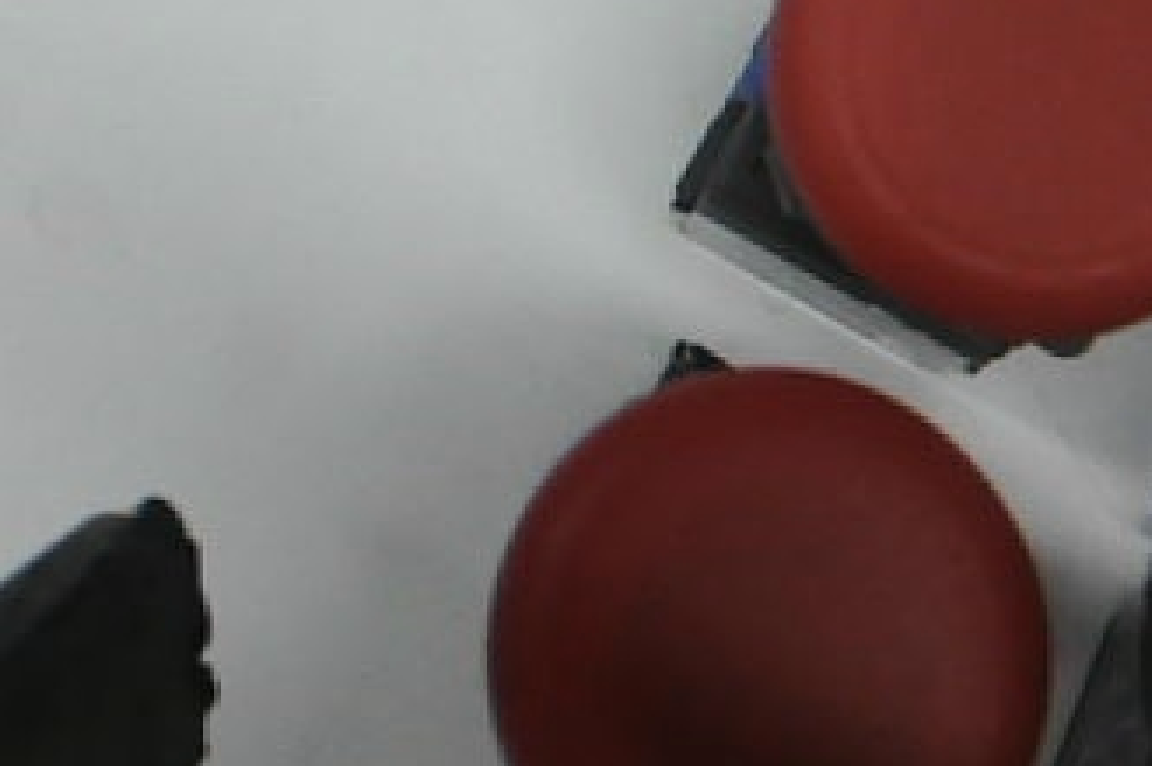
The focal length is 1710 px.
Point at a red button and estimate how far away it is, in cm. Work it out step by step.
Pixel: (775, 645)
Endpoints: (491, 659), (1045, 659)
Apparent size = 1045 - 491 = 554 px
Real size ≈ 3.8 cm
Distance from the camera = focal length · real size / apparent size = 1710 · 3.8 / 554 = 11.7 cm
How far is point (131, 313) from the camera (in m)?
0.189
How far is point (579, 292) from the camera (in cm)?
19.2
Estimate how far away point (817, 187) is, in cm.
12.2
